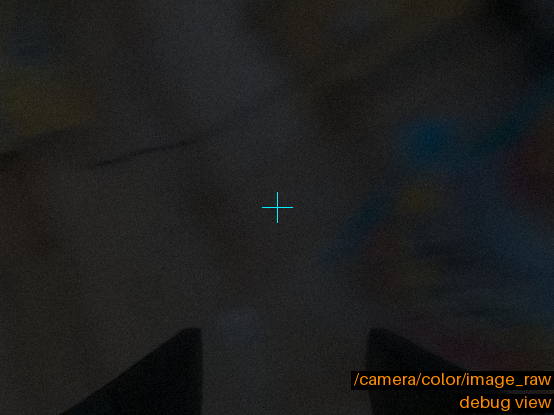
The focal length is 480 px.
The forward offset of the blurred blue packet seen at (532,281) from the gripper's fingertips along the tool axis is 82 mm.
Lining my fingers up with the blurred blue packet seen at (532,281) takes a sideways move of 105 mm right.
